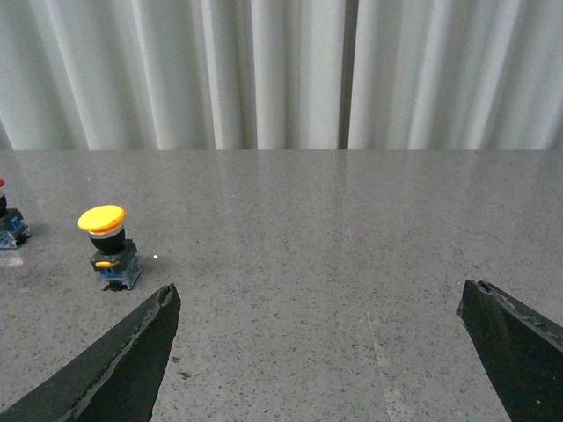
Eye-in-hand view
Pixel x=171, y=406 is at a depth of 23.0 cm.
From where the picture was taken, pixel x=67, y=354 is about 26.7 cm away.
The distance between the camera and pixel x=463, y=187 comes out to 51.2 cm.
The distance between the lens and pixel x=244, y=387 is 24.1 cm.
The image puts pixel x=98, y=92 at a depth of 62.6 cm.
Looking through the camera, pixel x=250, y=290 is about 32.6 cm away.
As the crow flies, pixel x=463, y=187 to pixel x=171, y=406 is 47.3 cm.
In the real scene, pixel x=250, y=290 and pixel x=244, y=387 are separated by 9.8 cm, point to point.
